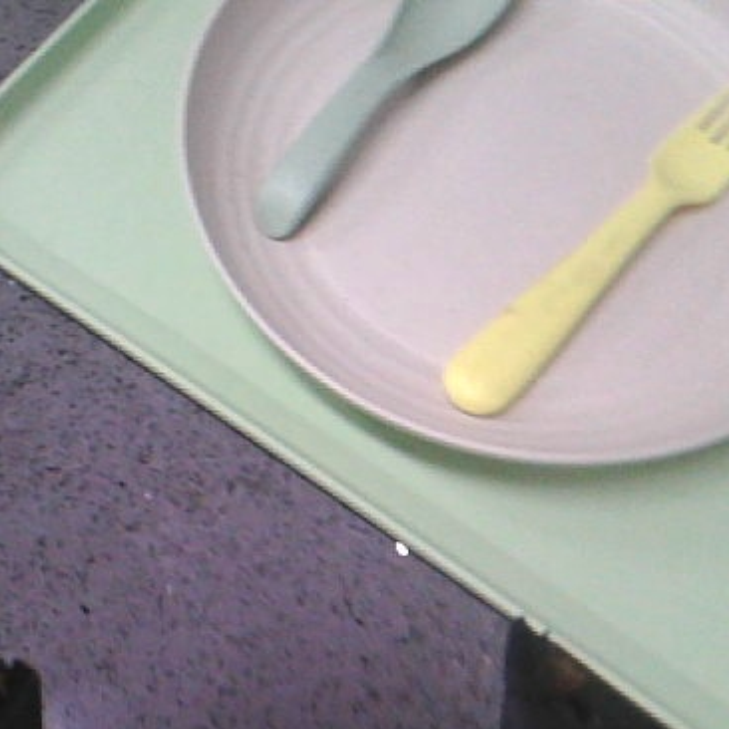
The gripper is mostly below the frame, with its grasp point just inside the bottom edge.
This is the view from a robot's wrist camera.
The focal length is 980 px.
### Along the approach axis, how far is the plate seen at <506, 154> ahead of the jaws?
A: 15.4 centimeters
B: 26.5 centimeters
B

### What's the range from the camera to the fork seen at <702, 158>?
A: 34.3 centimeters
B: 71.0 centimeters
A

### Say the move that gets the fingers lined up with the plate seen at <506, 154>.
A: right: 8.7 centimeters; down: 4.8 centimeters
B: left: 8.7 centimeters; up: 4.8 centimeters
C: right: 8.7 centimeters; up: 4.8 centimeters
D: left: 8.7 centimeters; down: 4.8 centimeters
C

### Under 50 centimeters from my fingertips to the pale green spoon seen at <427, 30>?
A: Yes
B: No
A

### How far is the green tray seen at <716, 578> beyond where the jaws currently end, along the gripper axis?
A: 16.3 centimeters
B: 25.7 centimeters
A

### How big is the sideways gap from the hand to the green tray seen at <716, 578>, and which way?
A: left: 13.4 centimeters
B: right: 13.4 centimeters
B

### Should the jaws be shifted right to match up with the fork seen at <702, 158>?
A: Yes
B: No
A

